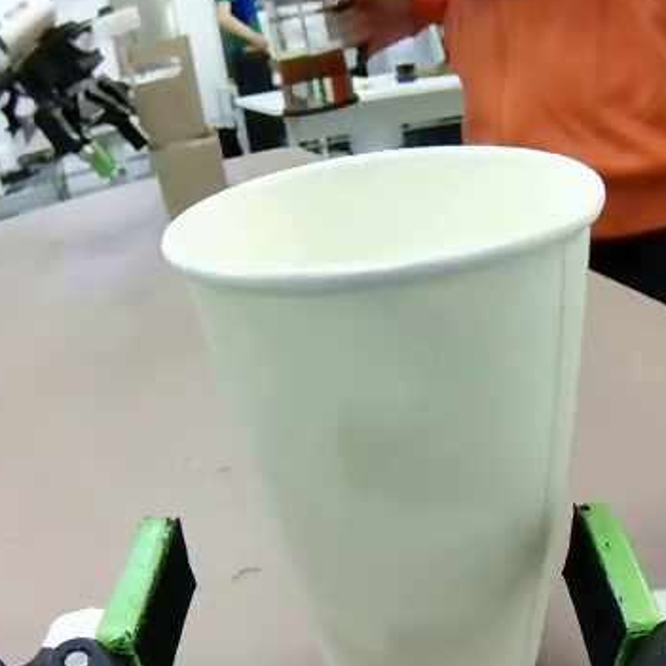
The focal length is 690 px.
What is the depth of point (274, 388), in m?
0.12
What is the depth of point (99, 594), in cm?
27.2
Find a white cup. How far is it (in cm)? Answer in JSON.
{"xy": [389, 298], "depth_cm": 10.0}
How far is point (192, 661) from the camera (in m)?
0.23
